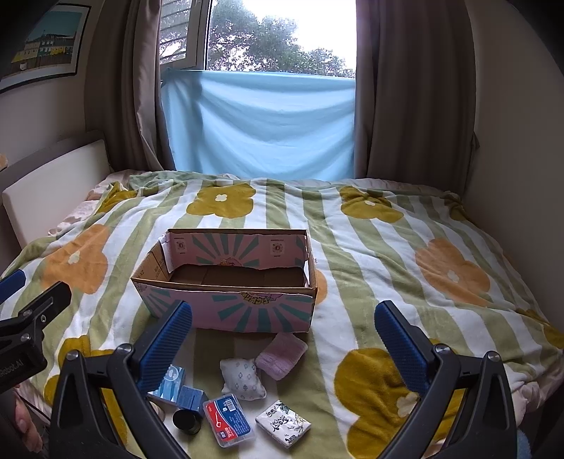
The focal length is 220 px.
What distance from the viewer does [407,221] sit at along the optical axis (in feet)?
2.141

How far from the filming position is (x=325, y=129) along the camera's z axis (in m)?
1.051

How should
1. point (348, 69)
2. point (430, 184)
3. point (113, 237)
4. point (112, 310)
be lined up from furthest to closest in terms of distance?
1. point (430, 184)
2. point (348, 69)
3. point (113, 237)
4. point (112, 310)

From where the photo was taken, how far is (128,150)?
913mm

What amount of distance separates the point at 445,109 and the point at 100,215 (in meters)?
1.612

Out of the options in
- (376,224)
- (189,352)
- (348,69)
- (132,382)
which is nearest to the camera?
(132,382)

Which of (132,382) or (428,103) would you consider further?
(428,103)

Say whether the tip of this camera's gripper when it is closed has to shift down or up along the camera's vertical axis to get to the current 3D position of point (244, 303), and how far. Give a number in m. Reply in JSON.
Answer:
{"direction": "down", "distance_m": 0.056}

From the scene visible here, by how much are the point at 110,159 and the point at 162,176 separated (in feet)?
1.553

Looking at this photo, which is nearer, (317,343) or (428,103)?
(317,343)

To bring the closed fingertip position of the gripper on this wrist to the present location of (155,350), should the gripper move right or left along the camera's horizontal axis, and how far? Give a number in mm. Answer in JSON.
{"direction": "left", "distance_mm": 53}

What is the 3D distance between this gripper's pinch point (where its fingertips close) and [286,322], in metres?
0.222

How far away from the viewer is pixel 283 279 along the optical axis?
0.453 m

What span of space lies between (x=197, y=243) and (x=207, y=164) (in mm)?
868

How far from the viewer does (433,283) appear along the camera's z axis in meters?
0.434

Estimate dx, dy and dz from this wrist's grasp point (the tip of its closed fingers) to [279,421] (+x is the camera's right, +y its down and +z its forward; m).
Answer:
(-0.005, 0.200, 0.082)

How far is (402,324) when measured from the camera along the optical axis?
8.1 cm

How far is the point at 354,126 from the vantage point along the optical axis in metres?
1.024

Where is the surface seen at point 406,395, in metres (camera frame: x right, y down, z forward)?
(0.202, 0.249, 0.240)

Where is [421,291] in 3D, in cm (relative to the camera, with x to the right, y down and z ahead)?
(32.1, 11.5, 41.5)

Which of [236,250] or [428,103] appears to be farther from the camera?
[428,103]

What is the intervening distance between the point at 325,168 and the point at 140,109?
1056 millimetres

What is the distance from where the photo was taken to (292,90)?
0.935m

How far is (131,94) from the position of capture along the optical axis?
2.319 feet

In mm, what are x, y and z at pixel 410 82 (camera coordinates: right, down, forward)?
(615, -762, 692)

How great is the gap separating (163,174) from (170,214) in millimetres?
356

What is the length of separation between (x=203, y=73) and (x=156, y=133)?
0.420 metres
